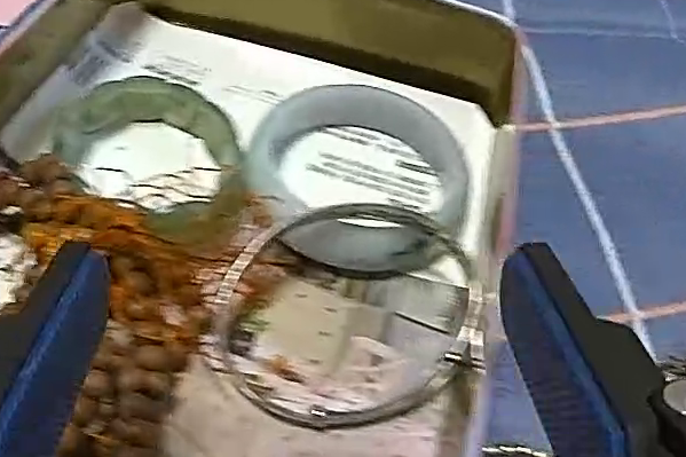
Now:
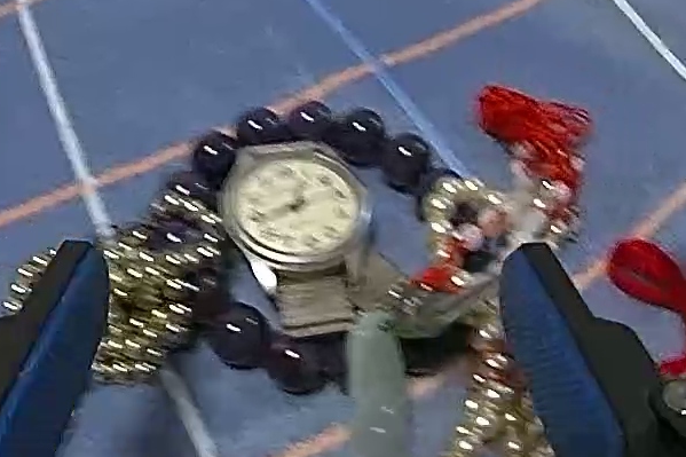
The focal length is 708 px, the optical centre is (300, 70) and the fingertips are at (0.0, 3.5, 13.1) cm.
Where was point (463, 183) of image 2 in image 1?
out of view
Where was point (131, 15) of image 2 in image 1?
[648, 167]
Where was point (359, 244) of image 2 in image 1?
out of view
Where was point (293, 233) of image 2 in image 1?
out of view
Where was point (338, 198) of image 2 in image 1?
out of view
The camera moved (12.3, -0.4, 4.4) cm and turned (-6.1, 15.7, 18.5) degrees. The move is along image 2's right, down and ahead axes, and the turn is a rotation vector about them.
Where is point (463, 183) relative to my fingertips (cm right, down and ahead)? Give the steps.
Same point in image 1: out of view, so can't triangulate
Estimated depth: about 17.4 cm
Right of the camera: about 4.1 cm
Down from the camera: about 2.9 cm
From the fingertips = (right, down, depth) - fingertips = (4.1, 2.9, 17.4) - (0.0, 3.5, 13.1) = (4.1, -0.6, 4.3) cm
Is that point where the fingertips would close? no
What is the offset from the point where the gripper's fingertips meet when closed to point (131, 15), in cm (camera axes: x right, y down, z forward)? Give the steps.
Same point in image 1: (648, 167)
Lens distortion: too large to triangulate
Estimated depth: about 23.3 cm
Right of the camera = (x - centre x) * depth / focal length = (131 - 300) * 23.3 / 708 = -5.6 cm
Down from the camera = (y - centre y) * depth / focal length = (15 - 70) * 23.3 / 708 = -1.8 cm
From the fingertips = (right, down, depth) - fingertips = (-5.6, -1.8, 23.3) - (0.0, 3.5, 13.1) = (-5.6, -5.3, 10.2) cm
Is that point where the fingertips would close? no
